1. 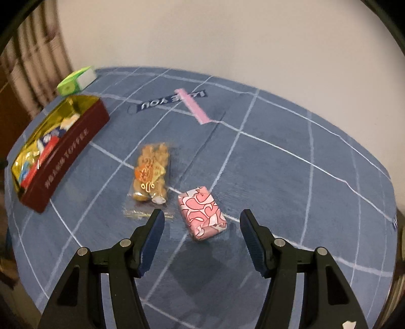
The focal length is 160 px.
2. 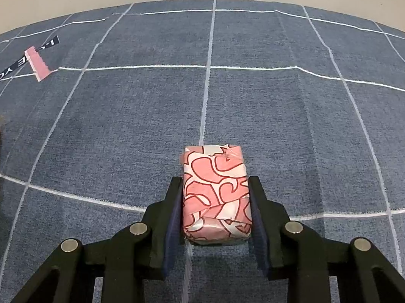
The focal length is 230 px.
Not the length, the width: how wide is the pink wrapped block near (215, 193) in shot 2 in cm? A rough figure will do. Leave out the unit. 3
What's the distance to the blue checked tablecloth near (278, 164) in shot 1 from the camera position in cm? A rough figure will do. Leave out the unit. 19
